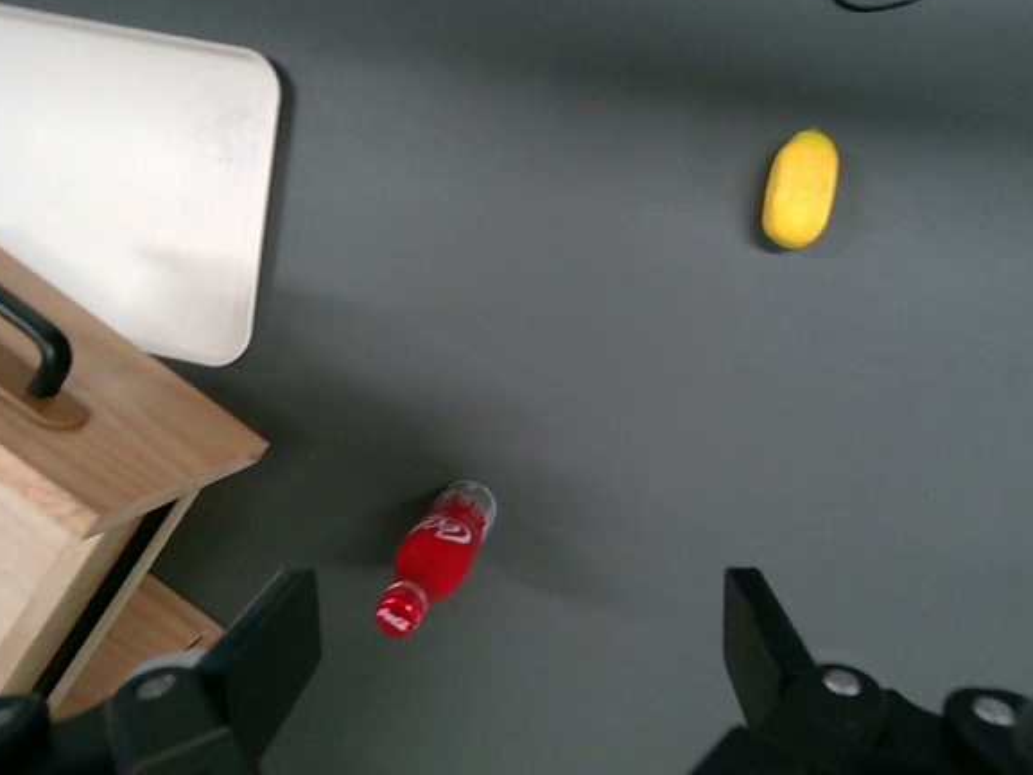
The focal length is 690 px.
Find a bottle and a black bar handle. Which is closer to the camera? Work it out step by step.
Bottle: pixel (438, 549), depth ≈ 48.1 cm
Black bar handle: pixel (52, 345), depth ≈ 33.2 cm
Comparison: 33.2 < 48.1
Closer to the camera: black bar handle
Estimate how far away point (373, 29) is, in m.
0.560
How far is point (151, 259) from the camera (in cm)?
60.0
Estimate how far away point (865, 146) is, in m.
0.541
